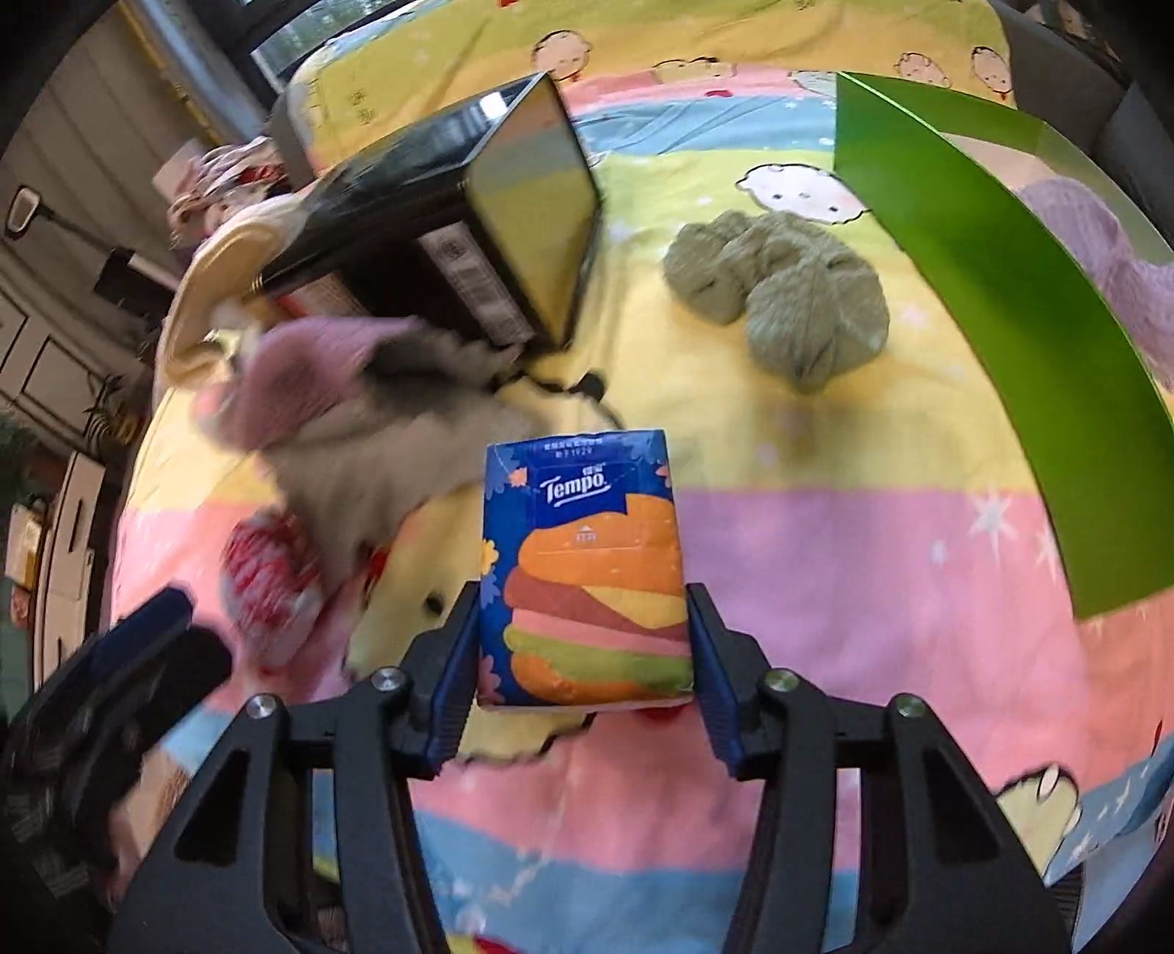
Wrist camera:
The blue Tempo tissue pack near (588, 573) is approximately 4.8cm in width.
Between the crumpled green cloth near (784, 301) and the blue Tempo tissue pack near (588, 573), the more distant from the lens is the crumpled green cloth.
